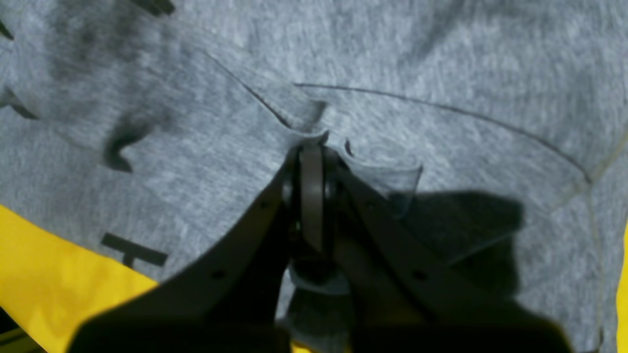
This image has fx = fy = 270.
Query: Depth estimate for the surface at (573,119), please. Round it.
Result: approximately 10 cm
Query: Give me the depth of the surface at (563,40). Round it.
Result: approximately 10 cm
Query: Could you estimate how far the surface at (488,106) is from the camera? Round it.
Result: approximately 11 cm
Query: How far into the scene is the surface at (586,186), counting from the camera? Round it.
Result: approximately 10 cm
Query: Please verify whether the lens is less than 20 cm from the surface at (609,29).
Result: yep
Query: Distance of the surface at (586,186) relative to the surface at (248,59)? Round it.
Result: approximately 15 cm
